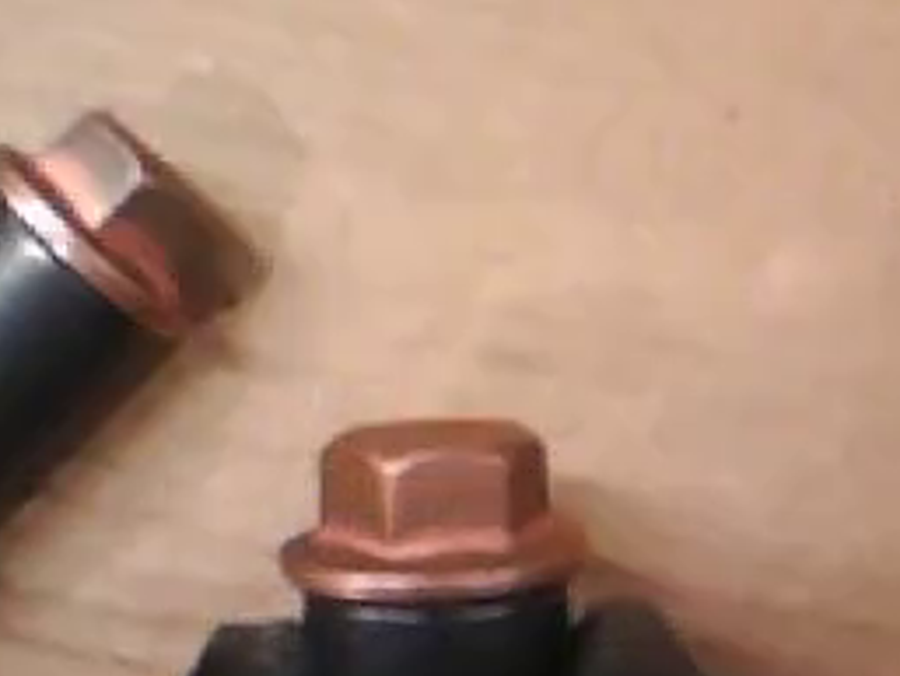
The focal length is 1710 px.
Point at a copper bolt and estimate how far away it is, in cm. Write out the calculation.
Pixel: (435, 506)
Edge pixels: (320, 511), (562, 511)
Size in pixels = 562 - 320 = 242 px
True size ~ 1.6 cm
Depth = focal length * true size / size in pixels = 1710 * 1.6 / 242 = 11.3 cm
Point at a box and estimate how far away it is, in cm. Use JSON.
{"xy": [842, 5], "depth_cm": 14.3}
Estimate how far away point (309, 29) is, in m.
0.144
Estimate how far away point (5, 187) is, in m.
0.123
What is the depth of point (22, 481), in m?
0.130
